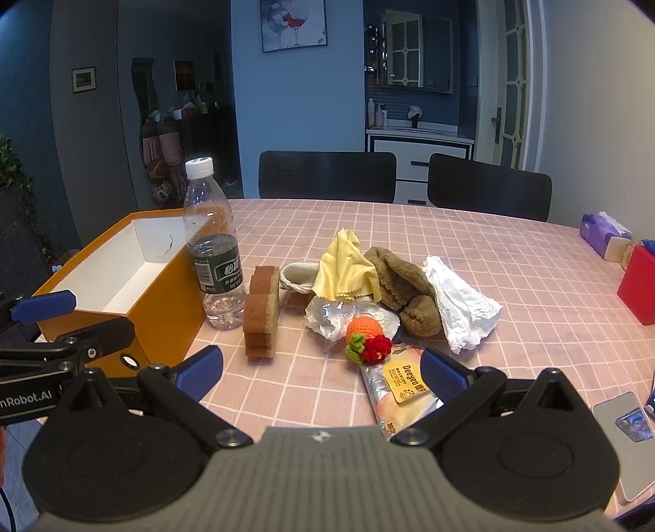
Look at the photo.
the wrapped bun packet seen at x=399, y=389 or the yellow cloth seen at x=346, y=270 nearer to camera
The wrapped bun packet.
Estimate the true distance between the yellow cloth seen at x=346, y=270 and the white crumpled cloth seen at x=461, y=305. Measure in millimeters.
149 millimetres.
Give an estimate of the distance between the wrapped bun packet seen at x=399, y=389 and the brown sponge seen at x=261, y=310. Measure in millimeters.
168 millimetres.
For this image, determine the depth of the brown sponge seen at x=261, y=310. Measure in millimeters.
327 millimetres.
